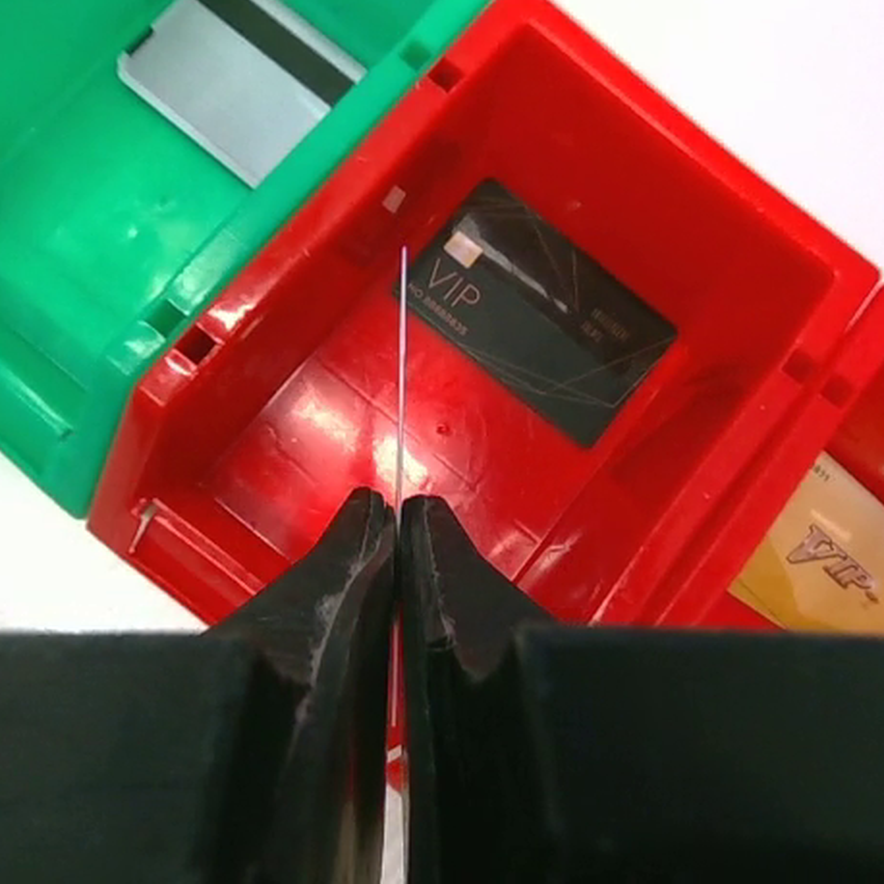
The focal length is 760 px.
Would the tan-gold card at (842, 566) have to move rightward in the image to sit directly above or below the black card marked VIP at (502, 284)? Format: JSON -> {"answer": "no"}
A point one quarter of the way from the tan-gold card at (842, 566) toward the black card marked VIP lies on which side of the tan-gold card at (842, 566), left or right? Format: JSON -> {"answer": "left"}
